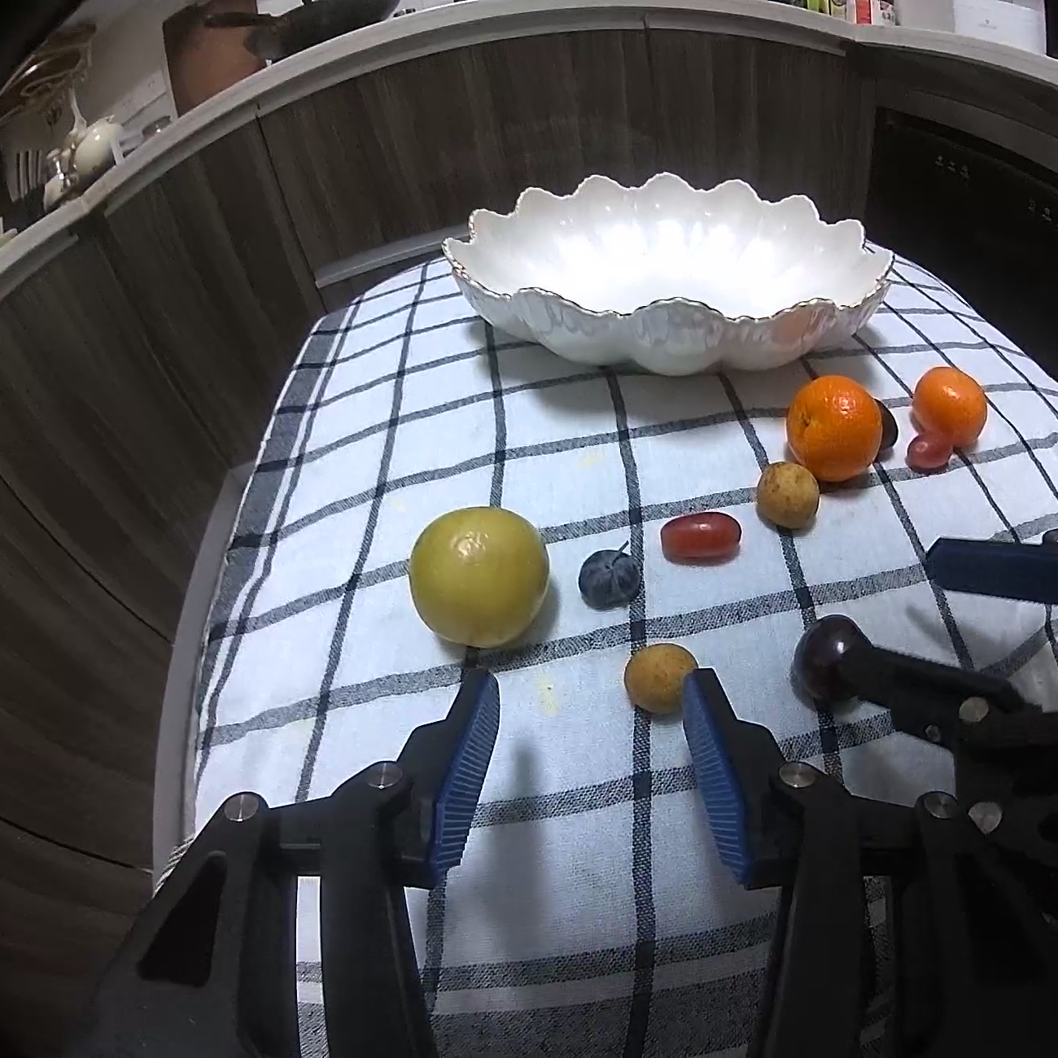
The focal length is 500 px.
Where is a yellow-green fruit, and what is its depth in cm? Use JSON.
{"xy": [477, 570], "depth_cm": 14.4}
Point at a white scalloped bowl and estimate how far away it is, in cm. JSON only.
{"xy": [671, 277], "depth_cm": 33.3}
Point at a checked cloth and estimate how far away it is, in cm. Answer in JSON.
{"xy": [590, 924], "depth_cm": 11.2}
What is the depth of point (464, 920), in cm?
11.4
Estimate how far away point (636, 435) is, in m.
0.23
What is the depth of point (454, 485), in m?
0.22
